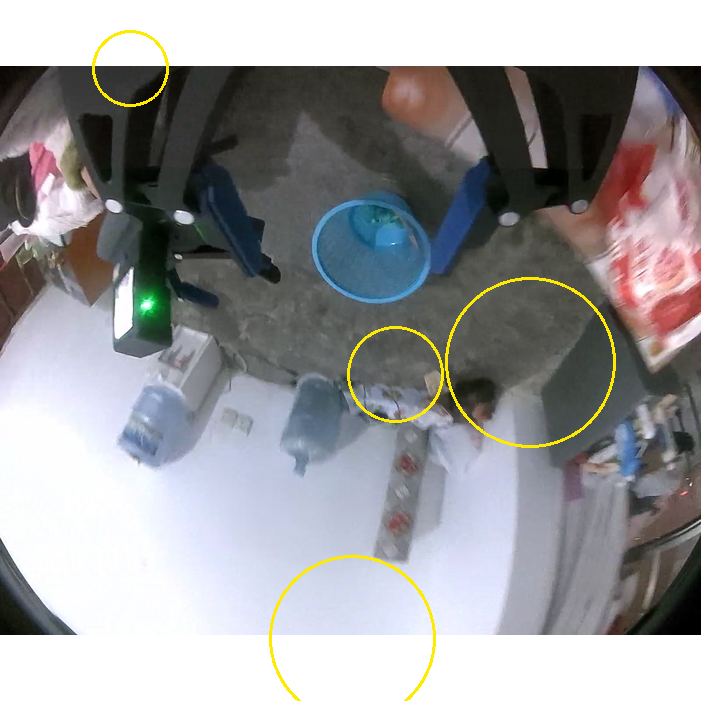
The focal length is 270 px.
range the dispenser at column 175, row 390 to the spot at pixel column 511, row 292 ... 143 cm.
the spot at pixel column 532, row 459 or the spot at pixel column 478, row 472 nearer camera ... The spot at pixel column 532, row 459.
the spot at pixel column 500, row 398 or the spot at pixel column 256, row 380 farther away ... The spot at pixel column 256, row 380.
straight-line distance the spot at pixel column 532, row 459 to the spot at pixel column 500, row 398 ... 35 cm.
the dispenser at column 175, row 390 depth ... 107 cm.
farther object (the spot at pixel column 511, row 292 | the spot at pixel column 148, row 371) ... The spot at pixel column 148, row 371.
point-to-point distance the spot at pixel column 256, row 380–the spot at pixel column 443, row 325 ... 107 cm.
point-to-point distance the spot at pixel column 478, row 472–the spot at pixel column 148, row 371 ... 170 cm.
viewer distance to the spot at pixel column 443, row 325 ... 91 cm.
